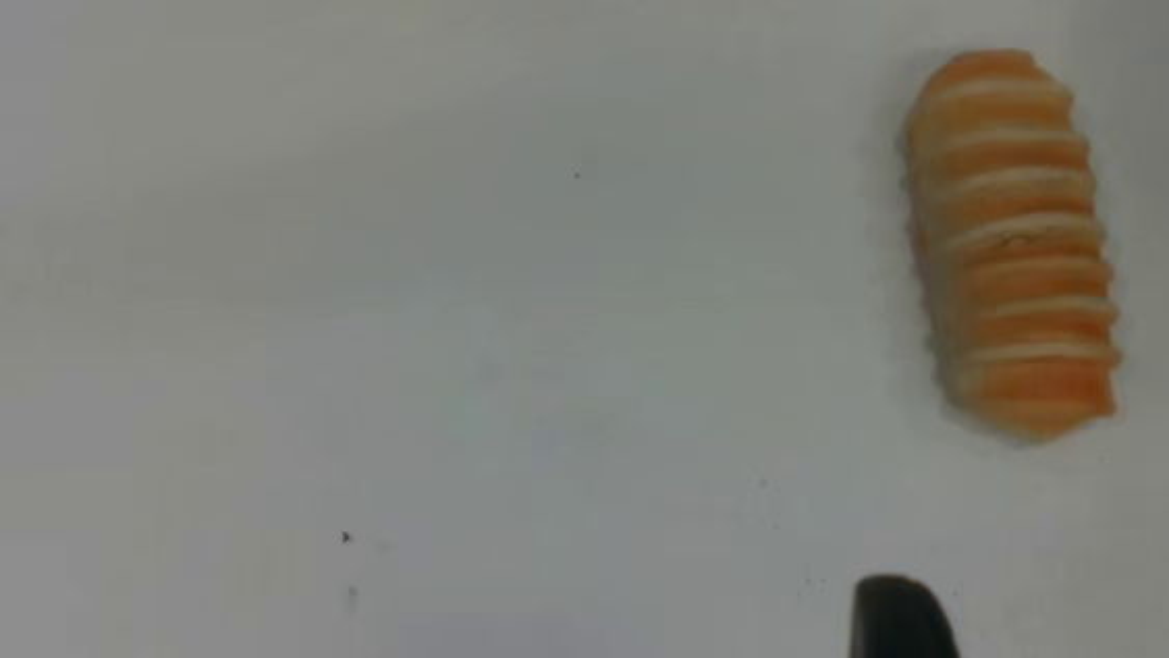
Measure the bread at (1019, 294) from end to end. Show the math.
Physical size ≈ 13.7 cm
Edge pixels: (977, 52), (1045, 436)
Apparent size = √((1045 - 977)² + (436 - 52)²) = 390 px
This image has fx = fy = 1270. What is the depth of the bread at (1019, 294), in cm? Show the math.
Depth = focal length · physical size / apparent size = 1270 · 13.7 / 390 = 44.6 cm
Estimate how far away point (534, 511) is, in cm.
44.7
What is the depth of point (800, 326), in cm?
46.5
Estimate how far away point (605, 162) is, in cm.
47.6
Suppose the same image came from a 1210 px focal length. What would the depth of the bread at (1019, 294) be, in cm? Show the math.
Depth = focal length · physical size / apparent size = 1210 · 13.7 / 390 = 42.5 cm
